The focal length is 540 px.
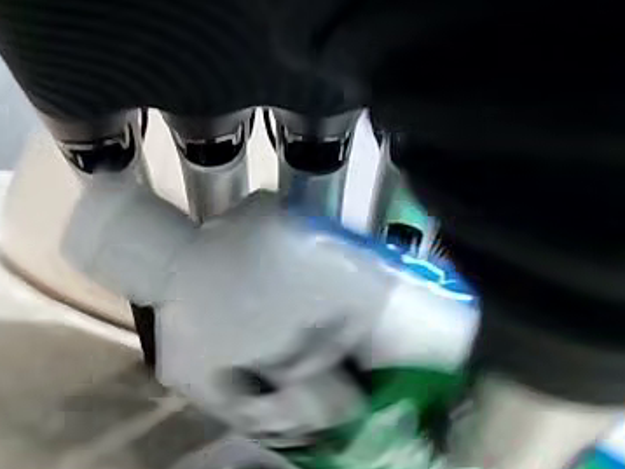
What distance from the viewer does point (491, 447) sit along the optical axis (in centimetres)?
10.6

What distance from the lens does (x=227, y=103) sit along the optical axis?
0.08 meters

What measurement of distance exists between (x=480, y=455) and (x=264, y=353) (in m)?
0.05

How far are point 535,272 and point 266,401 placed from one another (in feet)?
0.25

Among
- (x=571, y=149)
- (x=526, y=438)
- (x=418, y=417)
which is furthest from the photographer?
(x=418, y=417)

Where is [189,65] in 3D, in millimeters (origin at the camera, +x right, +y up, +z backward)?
(-16, 22, -75)

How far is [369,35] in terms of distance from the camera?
6.0cm

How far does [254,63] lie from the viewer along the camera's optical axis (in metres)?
0.08

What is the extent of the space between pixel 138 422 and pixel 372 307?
7.5cm

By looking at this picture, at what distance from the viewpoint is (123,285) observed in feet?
0.39

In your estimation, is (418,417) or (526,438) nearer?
(526,438)

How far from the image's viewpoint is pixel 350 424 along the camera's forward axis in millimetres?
130

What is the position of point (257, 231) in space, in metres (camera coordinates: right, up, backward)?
(-0.012, 0.001, -0.120)

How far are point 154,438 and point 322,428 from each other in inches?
1.93

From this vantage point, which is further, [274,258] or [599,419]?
[274,258]

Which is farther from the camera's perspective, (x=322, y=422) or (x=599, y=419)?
(x=322, y=422)

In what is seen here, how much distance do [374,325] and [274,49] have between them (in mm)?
75

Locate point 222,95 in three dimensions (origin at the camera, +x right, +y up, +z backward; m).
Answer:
(-0.013, 0.020, -0.082)

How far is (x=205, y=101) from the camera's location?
0.271 ft

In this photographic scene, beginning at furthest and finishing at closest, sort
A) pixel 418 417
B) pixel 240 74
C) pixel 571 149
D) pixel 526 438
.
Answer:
1. pixel 418 417
2. pixel 526 438
3. pixel 240 74
4. pixel 571 149

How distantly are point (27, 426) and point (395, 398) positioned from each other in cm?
9.2

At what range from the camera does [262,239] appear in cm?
11.9

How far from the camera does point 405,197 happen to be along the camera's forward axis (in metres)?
0.19
